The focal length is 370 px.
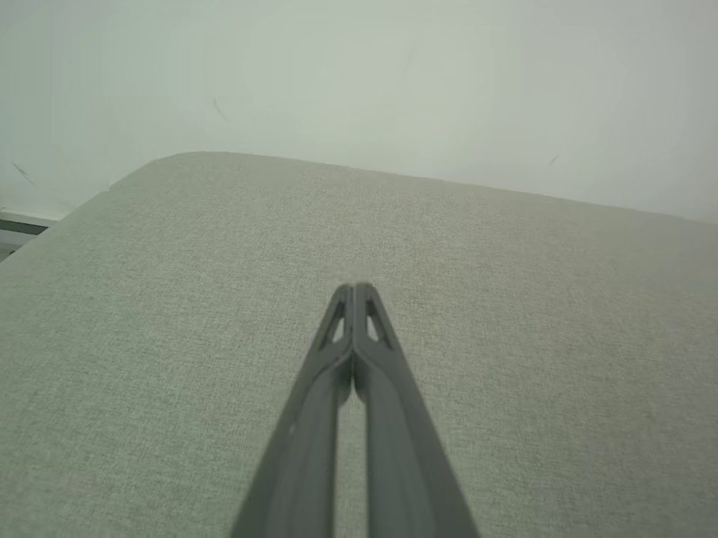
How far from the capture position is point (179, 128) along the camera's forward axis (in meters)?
0.653

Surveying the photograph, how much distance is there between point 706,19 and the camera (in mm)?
480

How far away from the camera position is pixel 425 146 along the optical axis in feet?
2.066

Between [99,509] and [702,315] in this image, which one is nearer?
[99,509]

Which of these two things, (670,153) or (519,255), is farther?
(670,153)

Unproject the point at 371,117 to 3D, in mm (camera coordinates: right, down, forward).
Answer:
(21, -253, 608)

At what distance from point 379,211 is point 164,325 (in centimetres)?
22.6

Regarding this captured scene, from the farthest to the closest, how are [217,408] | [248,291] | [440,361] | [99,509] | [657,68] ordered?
[657,68], [248,291], [440,361], [217,408], [99,509]

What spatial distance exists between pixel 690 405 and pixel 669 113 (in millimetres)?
536

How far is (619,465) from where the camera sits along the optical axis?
8.20 inches

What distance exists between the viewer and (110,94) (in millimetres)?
627

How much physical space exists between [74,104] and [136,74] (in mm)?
157

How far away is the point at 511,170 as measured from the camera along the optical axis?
2.102 feet

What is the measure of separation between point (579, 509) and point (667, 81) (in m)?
0.635

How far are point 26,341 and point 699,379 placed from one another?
0.454 metres

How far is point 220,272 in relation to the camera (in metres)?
0.290

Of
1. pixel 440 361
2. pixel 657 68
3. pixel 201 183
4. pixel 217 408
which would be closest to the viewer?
pixel 217 408

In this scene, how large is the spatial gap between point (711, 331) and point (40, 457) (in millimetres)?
458

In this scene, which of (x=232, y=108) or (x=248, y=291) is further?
(x=232, y=108)

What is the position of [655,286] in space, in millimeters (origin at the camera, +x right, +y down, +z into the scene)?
(262, 16, 323)

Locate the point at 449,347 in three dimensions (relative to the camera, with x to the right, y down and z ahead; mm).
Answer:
(61, 53, 253)

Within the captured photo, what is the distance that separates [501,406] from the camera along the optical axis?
8.88 inches

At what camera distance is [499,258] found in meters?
0.331
